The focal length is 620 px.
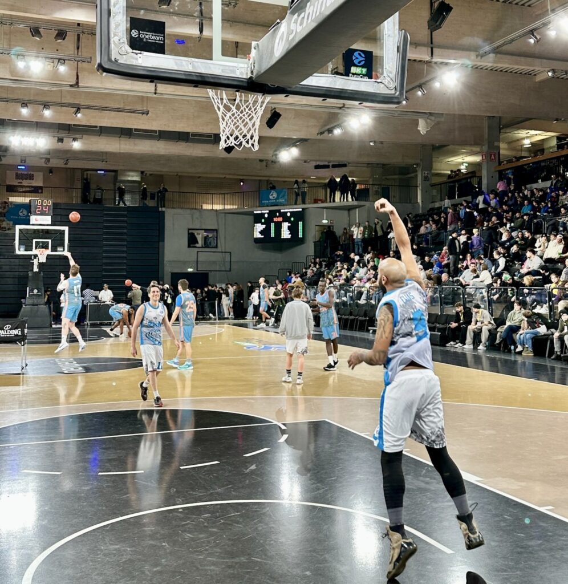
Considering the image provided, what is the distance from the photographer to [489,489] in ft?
17.1

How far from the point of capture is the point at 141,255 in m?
34.8

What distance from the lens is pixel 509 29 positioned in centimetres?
1620

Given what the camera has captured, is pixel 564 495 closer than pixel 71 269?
Yes

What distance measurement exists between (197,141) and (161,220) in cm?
660

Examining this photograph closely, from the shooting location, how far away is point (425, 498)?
502 centimetres

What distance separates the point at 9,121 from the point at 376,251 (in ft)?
59.9

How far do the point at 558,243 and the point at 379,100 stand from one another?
1253cm

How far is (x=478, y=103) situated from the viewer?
71.6ft

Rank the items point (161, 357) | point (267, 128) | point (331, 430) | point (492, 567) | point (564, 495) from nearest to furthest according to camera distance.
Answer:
point (492, 567) < point (564, 495) < point (331, 430) < point (161, 357) < point (267, 128)

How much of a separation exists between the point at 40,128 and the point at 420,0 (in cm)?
2042

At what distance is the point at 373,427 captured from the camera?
753 cm

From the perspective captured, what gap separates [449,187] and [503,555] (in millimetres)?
31308

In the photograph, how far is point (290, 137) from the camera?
26.1 m

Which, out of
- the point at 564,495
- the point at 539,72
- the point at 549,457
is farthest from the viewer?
the point at 539,72

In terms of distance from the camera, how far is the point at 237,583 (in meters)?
3.58

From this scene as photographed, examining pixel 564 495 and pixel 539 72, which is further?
pixel 539 72

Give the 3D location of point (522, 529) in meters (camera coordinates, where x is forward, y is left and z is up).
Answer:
(4.37, -1.68, -1.67)

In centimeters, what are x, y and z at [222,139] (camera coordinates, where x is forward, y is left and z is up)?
(1146, 114, 282)

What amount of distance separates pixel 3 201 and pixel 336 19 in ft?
110

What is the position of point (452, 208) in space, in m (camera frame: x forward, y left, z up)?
(27.33, -7.42, 3.68)

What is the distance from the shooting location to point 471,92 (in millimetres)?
21516
